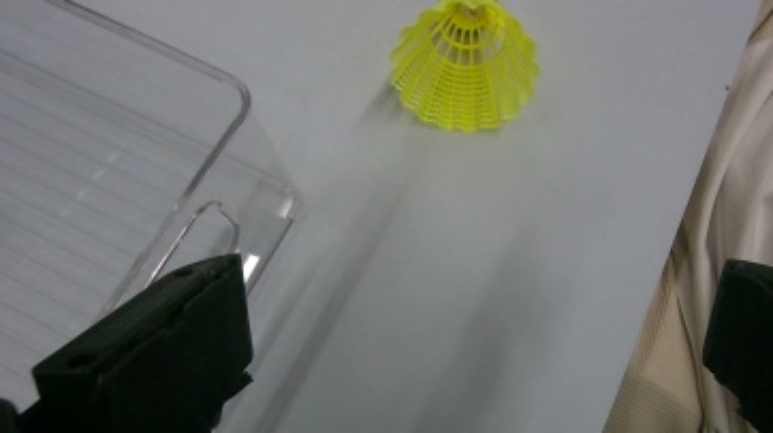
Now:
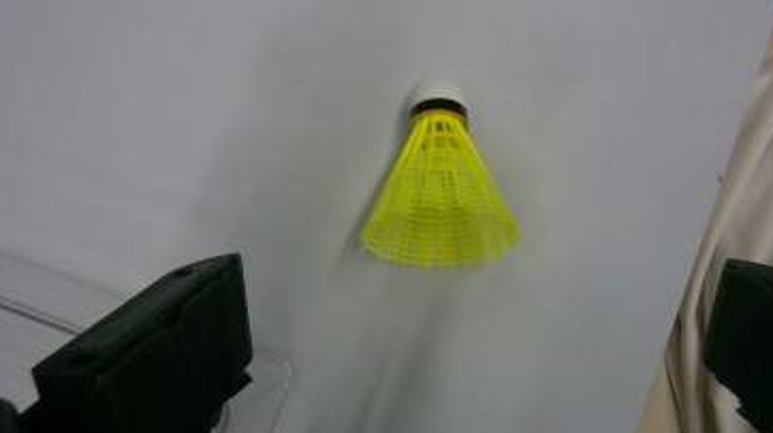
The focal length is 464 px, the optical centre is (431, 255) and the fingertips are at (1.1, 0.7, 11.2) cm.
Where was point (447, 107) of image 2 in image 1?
out of view
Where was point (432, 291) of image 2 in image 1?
[449, 151]
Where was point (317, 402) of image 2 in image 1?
[321, 239]
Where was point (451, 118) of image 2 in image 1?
out of view
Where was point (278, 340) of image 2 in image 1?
[294, 177]
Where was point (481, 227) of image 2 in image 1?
[501, 92]
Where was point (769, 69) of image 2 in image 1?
[770, 35]
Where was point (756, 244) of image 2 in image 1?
[765, 169]
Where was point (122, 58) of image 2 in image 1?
out of view
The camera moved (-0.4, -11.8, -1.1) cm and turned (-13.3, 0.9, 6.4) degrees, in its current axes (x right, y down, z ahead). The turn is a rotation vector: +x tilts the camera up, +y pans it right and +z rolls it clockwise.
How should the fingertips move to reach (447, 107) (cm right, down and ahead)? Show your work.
Same point in image 1: out of view, so can't triangulate
Depth ≈ 19.6 cm
Right of the camera = (x - centre x) · depth / focal length = (447 - 431) · 19.6 / 464 = 0.7 cm
Down from the camera = (y - centre y) · depth / focal length = (107 - 255) · 19.6 / 464 = -6.3 cm
From the fingertips = (right, down, depth) - fingertips = (0.7, -6.3, 19.6) - (1.1, 0.7, 11.2) = (-0.4, -7.0, 8.4) cm
Between the fingers? no
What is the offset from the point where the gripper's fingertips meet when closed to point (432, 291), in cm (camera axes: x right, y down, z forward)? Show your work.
Same point in image 1: (449, 151)
Lens distortion: small
With the camera's turn undone = (449, 151) rotated by (13.3, -0.9, -6.4) degrees = (424, 29)
Disparity in y = 29 - 291 = -262 px
Pixels from centre = 29 - 255 = -226 px
Depth = (focal length · move down - pixels from centre · move ahead) / disparity = (464 · (-11.8) - (-226) · (-1.1)) / (-262) = (-5475.2 - 248.6) / (-262) = -5723.8 / (-262) = 21.8 cm
Right of the camera = (x - centre x) · depth / focal length = (432 - 431) · 21.8 / 464 = 0.0 cm
Down from the camera = (y - centre y) · depth / focal length = (291 - 255) · 21.8 / 464 = 1.7 cm
From the fingertips = (right, down, depth) - fingertips = (0.0, 1.7, 21.8) - (1.1, 0.7, 11.2) = (-1.1, 1.0, 10.6) cm
Between the fingers? no
